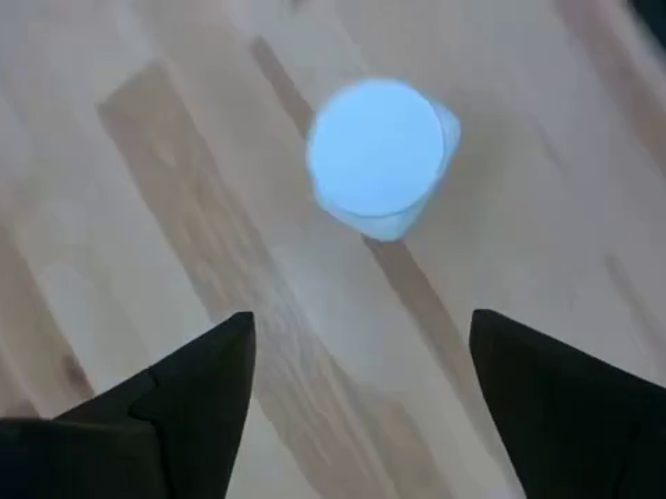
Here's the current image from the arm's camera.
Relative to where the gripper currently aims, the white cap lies 0.01 metres right and 0.04 metres up.
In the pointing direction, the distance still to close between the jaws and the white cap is 0.03 metres.
